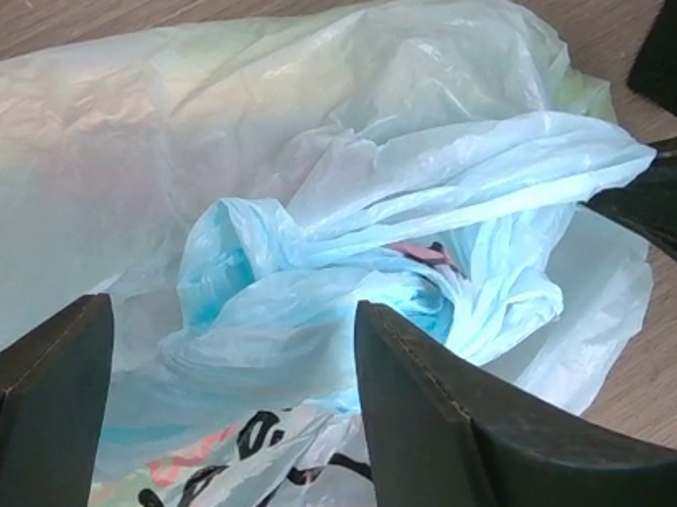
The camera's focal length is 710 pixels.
From the camera, how far is the knot at column 262, row 262? Roughly is fine. About 17 centimetres
How far is the knot at column 262, row 262 located from the surface at column 458, row 117? Roughly is fine. About 9 centimetres
How far is it from the surface at column 399, row 135 over to the surface at column 206, row 247? Roughly is fine. About 8 centimetres
I'm trying to tell which is farther from the camera, the surface at column 206, row 247 or the surface at column 12, row 351. The surface at column 206, row 247
